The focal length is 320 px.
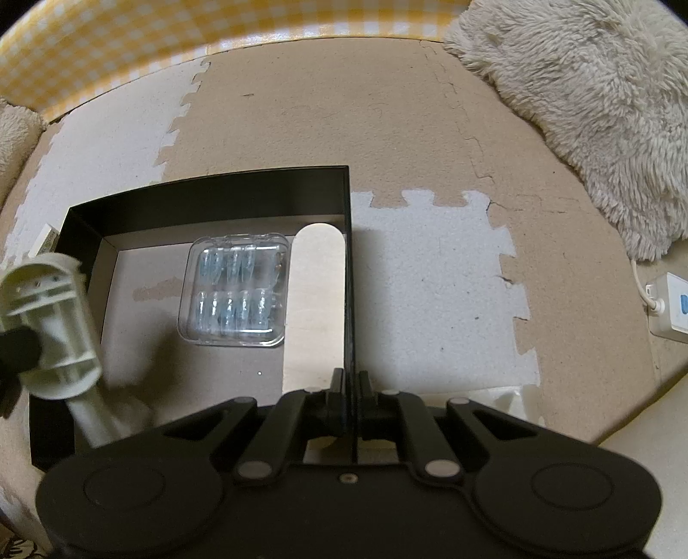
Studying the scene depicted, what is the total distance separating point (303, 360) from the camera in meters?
0.175

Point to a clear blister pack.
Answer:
[236,293]

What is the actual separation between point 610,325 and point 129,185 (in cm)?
45.1

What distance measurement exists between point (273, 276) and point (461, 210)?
146 millimetres

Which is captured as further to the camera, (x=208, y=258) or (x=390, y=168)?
(x=390, y=168)

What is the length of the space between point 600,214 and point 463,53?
250 mm

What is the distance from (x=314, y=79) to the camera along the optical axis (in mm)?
284

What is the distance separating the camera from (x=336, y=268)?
192 mm

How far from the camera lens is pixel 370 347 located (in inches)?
7.67

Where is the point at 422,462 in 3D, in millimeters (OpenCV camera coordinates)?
(14, 33, 57)

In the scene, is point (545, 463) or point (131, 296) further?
point (131, 296)

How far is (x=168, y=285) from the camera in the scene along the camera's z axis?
0.205 metres

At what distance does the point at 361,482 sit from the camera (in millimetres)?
53

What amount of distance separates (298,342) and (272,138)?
188 mm

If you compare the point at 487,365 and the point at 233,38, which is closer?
the point at 487,365

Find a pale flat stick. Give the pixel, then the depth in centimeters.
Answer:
[316, 301], 18.6 centimeters

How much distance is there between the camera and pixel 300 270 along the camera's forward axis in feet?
0.632

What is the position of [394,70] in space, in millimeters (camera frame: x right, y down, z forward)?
(48, -255, 291)

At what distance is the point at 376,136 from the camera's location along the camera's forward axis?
25.2 cm
